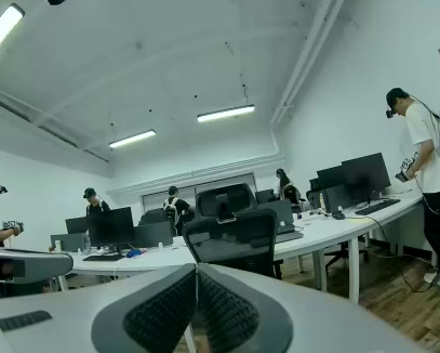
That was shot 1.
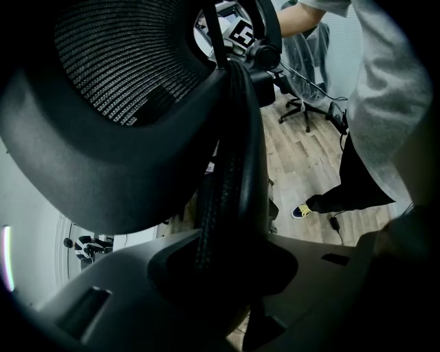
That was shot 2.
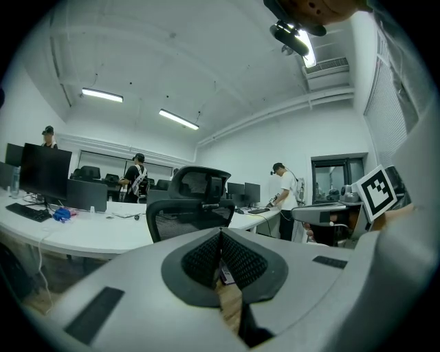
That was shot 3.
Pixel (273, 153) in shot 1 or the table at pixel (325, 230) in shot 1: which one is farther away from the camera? pixel (273, 153) in shot 1
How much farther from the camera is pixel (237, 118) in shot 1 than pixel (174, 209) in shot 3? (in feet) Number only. 13.9
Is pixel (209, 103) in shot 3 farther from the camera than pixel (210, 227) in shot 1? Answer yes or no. Yes
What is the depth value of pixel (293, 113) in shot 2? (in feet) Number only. 3.4
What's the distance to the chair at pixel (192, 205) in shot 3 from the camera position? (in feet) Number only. 1.4
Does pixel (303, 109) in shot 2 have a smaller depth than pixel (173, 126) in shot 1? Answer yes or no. Yes
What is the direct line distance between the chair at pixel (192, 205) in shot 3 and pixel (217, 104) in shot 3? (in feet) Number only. 10.5
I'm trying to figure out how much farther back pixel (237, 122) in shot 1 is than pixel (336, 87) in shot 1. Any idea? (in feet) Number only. 8.3
